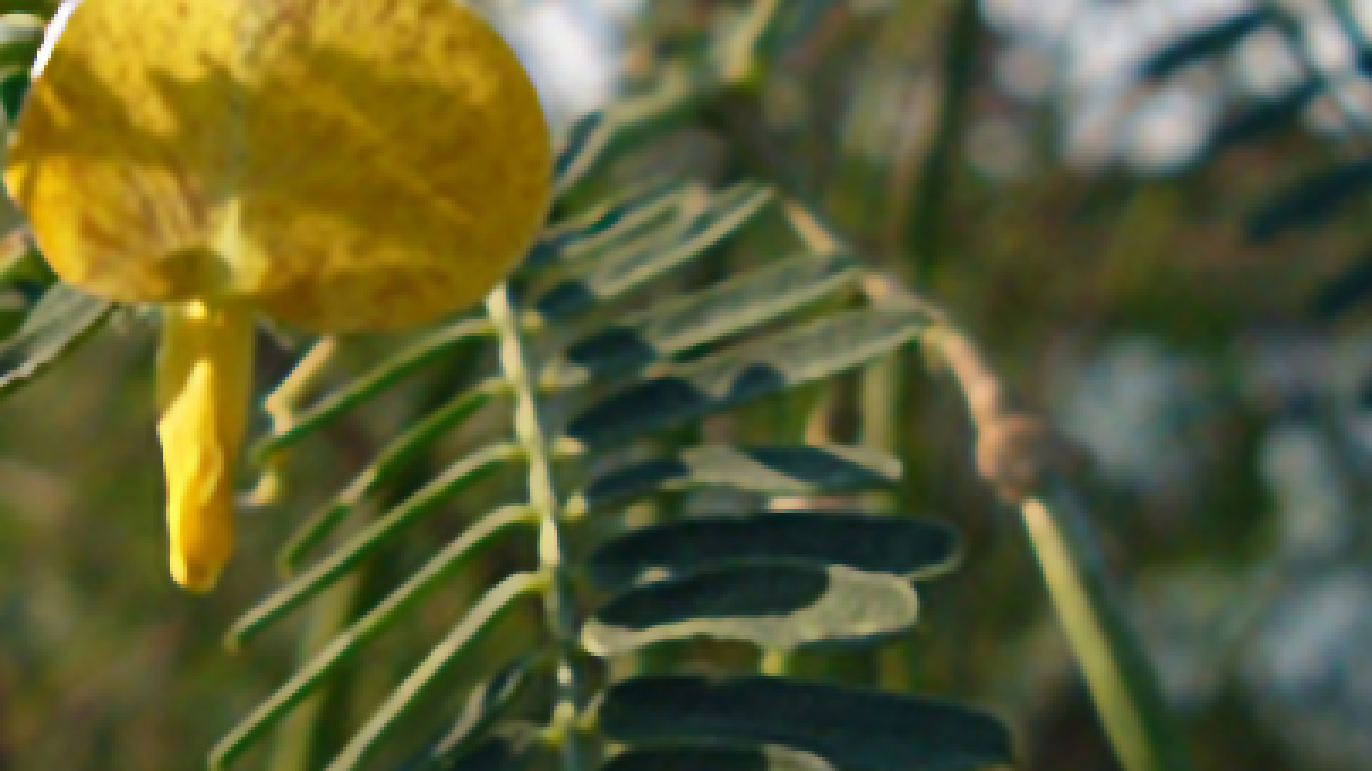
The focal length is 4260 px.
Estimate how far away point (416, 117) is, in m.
0.165
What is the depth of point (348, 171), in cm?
16.5
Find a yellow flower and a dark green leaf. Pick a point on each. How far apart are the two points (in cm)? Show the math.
Yellow flower: at (269, 164), depth ~ 16.5 cm
Dark green leaf: at (816, 725), depth ~ 17.7 cm
Offset across the image ~ 3.1 cm
Depth offset = 17.7 - 16.5 = 1.2 cm
Straight-line distance = sqrt(offset across the image**2 + depth offset**2) = sqrt(3.1**2 + 1.2**2) = 3.3 cm
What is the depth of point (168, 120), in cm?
16.4
